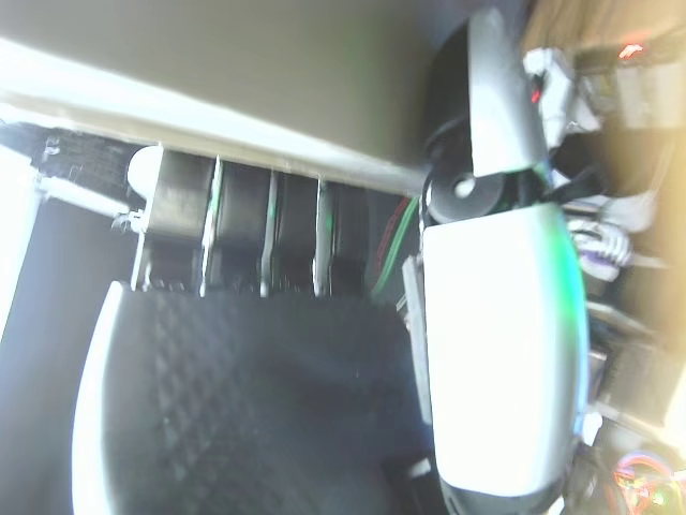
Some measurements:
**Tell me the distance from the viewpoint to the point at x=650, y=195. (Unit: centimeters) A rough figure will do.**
94

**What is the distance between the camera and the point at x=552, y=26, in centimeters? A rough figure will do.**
69

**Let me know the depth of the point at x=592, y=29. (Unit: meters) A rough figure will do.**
0.62

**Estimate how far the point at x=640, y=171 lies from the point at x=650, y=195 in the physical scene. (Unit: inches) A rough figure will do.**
4

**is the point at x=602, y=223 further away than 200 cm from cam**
No

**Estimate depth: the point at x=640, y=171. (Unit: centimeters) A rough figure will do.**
89

